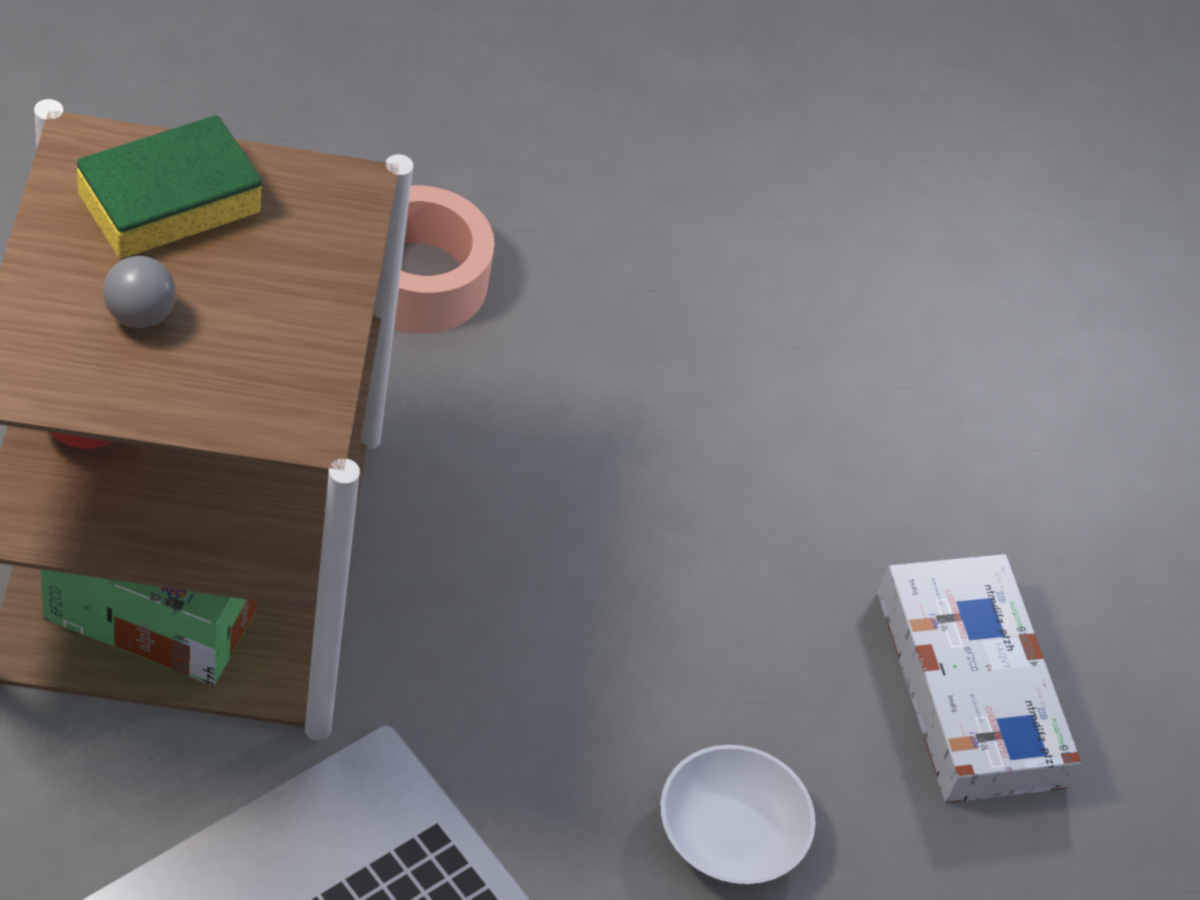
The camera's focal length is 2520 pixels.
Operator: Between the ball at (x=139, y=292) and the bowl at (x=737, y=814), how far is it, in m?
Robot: Best guess: 0.54 meters.
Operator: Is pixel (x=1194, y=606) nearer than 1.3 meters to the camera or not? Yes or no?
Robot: No
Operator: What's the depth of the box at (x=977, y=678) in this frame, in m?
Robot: Depth: 1.75 meters.
